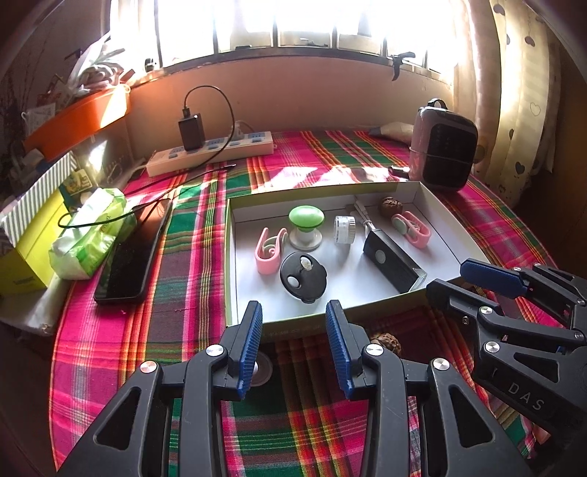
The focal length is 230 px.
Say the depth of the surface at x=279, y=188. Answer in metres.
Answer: 0.299 m
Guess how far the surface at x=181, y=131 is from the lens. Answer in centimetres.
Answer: 34.0 cm
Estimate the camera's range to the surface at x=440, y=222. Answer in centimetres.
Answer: 22.8 cm
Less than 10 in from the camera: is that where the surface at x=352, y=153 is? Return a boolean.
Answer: False
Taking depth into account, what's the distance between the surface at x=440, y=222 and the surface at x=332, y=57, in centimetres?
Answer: 45.5 cm
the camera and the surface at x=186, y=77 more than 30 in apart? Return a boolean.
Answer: False
